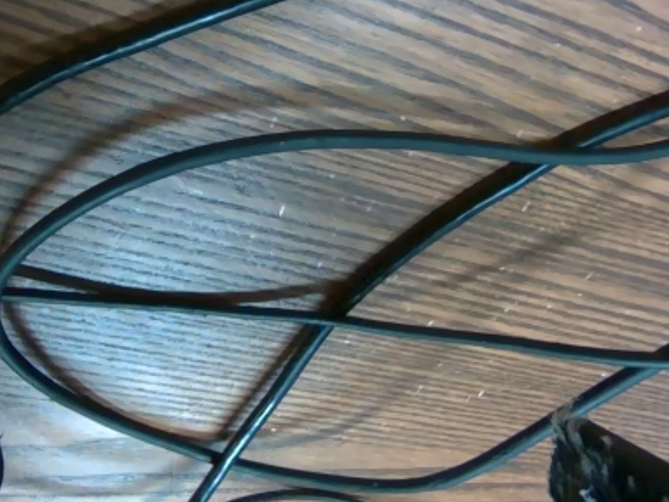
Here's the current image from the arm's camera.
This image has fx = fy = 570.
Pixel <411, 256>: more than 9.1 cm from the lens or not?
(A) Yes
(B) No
A
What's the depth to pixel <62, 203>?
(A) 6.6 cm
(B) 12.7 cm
B
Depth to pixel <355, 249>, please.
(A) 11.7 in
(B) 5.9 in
B
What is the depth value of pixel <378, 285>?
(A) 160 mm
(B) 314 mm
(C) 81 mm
A
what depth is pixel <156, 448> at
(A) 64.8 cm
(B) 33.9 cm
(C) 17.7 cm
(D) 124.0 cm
C
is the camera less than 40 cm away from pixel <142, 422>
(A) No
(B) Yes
B
